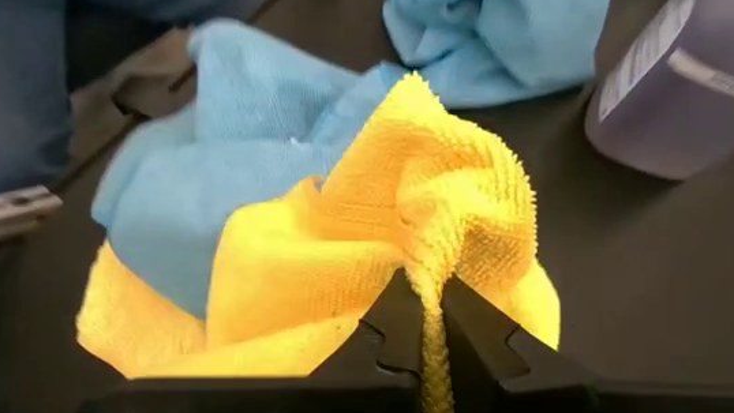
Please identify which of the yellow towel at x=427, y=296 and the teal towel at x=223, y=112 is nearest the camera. The yellow towel.
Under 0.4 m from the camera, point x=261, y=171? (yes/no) Yes.
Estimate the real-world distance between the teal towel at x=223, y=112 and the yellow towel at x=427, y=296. 208 mm.
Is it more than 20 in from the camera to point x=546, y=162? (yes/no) No.
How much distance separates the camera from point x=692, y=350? 278 mm.
